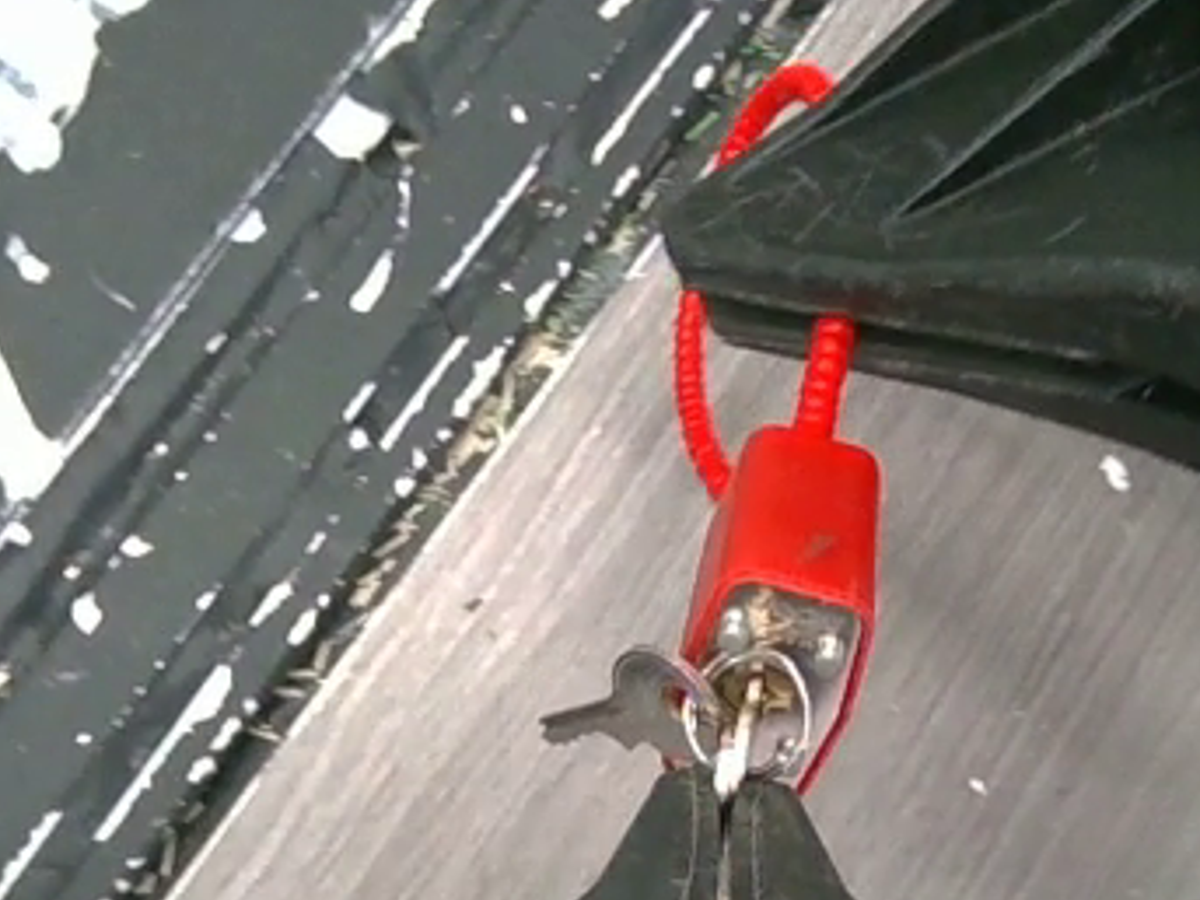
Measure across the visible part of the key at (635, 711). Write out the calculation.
Actual span ≈ 1.1 cm
Opposite edges: (629, 746), (646, 649)
Apparent span = √((646 - 629)² + (746 - 649)²) = 98 px
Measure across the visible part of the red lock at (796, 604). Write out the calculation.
Actual span ≈ 2.0 cm
Opposite edges: (699, 580), (872, 624)
Apparent span = √((872 - 699)² + (624 - 580)²) = 179 px
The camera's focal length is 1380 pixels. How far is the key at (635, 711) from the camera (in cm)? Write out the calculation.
Distance from the camera = focal length · actual span / apparent span = 1380 · 1.1 / 98 = 15.5 cm
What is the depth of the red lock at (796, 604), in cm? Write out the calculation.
Distance from the camera = focal length · actual span / apparent span = 1380 · 2.0 / 179 = 15.4 cm
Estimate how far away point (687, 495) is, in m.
0.298
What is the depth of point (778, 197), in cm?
18.7
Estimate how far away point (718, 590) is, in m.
0.154
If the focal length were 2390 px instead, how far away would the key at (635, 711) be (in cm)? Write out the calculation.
Distance from the camera = focal length · actual span / apparent span = 2390 · 1.1 / 98 = 26.8 cm
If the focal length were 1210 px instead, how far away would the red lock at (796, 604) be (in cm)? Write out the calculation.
Distance from the camera = focal length · actual span / apparent span = 1210 · 2.0 / 179 = 13.5 cm
